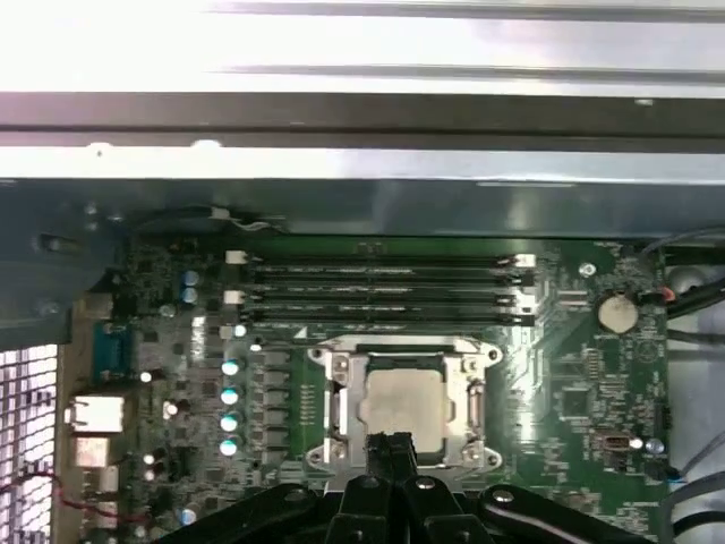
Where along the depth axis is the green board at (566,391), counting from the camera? 241 millimetres
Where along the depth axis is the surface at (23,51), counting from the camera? 271 millimetres
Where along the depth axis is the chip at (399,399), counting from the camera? 232 millimetres
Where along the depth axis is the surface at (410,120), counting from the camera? 94 millimetres
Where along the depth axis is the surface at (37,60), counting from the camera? 271 millimetres
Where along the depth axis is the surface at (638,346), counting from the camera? 242 millimetres
